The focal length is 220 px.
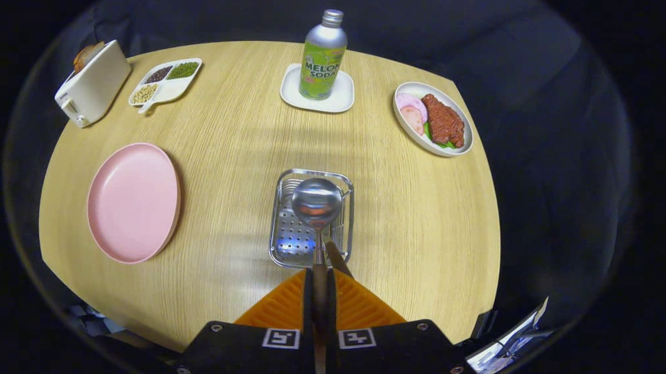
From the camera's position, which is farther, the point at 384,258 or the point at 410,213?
the point at 410,213

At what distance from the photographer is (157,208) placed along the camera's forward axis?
0.237 meters

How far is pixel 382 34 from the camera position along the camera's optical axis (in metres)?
0.446

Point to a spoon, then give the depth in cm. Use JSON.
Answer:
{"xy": [317, 203], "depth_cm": 18.1}

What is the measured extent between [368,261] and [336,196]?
155 mm

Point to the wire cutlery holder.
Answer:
[282,235]

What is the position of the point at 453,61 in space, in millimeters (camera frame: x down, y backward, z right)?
(-446, -492, 388)

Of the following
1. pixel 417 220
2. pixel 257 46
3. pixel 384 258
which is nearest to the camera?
pixel 384 258

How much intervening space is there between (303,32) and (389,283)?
70.2cm

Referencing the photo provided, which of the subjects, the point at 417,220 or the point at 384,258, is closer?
the point at 384,258

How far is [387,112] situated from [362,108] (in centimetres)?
5.0

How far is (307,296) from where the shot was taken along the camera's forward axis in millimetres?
102

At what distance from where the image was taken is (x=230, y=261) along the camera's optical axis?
0.814 ft

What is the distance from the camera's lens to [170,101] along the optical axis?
0.308 metres

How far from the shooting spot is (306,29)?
44.6 centimetres

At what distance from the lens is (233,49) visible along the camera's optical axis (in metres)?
0.397

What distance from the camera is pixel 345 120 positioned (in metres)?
0.363

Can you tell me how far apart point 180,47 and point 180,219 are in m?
0.570

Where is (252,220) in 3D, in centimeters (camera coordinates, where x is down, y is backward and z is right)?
(5.1, -27.4, -10.7)
